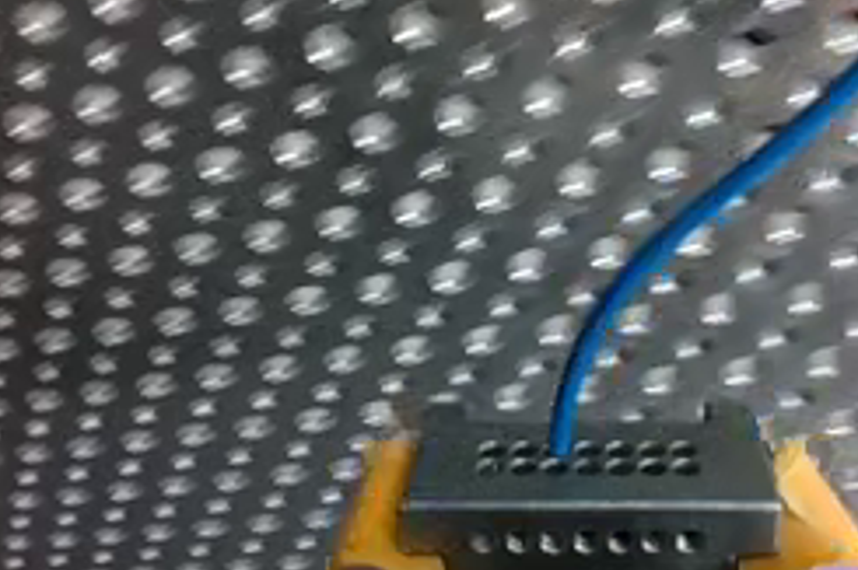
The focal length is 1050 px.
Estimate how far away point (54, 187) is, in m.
0.251
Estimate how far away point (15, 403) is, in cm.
30.9
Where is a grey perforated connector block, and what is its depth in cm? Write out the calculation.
Pixel: (639, 512)
Edges: (407, 494), (775, 494)
Size in pixels = 775 - 407 = 368 px
Real size ≈ 4.3 cm
Depth = focal length · real size / size in pixels = 1050 · 4.3 / 368 = 12.3 cm
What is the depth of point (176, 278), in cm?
26.3
